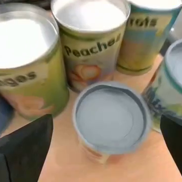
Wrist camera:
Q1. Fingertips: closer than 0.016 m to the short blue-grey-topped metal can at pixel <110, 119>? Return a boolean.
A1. False

